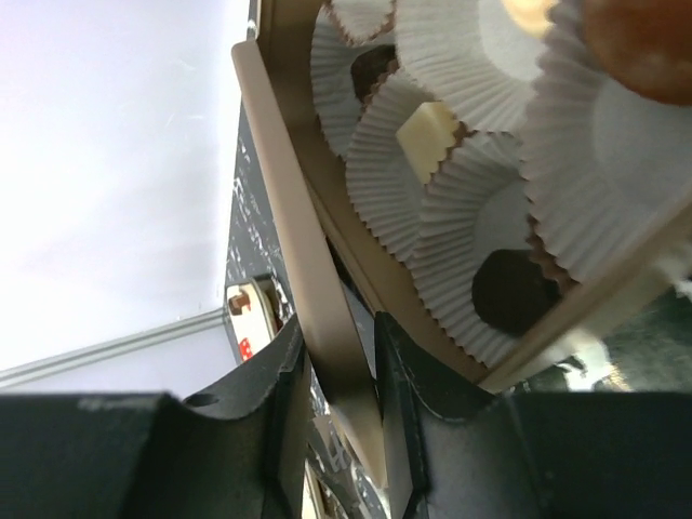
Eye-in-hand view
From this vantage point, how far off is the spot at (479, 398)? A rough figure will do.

3 inches.

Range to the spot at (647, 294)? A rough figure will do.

4 inches.

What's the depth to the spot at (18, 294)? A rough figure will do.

25 inches.

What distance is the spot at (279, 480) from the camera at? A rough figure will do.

3 inches.

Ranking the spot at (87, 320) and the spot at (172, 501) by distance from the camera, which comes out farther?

The spot at (87, 320).

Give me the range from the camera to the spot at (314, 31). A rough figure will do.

8 inches.

